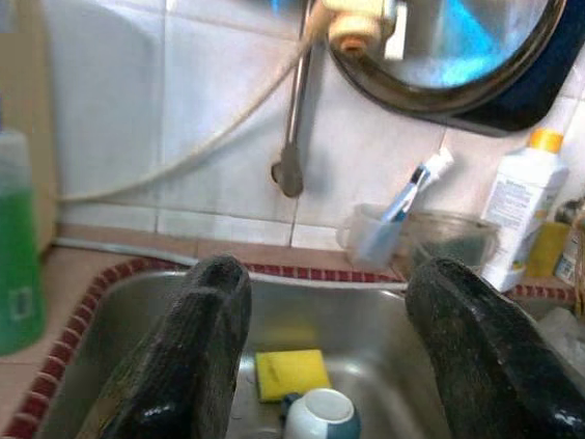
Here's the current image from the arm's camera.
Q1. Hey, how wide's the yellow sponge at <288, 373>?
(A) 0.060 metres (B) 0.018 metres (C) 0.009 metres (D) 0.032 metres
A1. A

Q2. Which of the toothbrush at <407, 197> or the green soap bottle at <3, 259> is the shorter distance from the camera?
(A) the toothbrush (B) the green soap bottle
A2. B

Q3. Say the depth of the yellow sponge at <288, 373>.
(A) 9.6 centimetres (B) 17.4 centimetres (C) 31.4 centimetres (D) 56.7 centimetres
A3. D

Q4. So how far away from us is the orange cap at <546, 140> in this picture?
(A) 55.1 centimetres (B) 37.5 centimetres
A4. A

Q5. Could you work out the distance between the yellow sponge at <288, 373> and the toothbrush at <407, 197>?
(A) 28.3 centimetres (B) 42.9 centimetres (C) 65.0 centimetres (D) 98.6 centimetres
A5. A

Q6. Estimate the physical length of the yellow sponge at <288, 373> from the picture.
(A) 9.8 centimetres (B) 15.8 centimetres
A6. A

